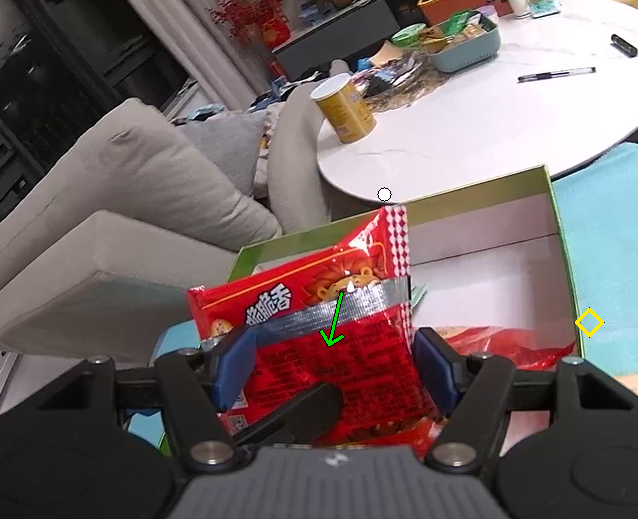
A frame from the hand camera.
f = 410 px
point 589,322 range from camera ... 22.5 cm.
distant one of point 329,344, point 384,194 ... Point 384,194.
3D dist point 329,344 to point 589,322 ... 19.5 cm.
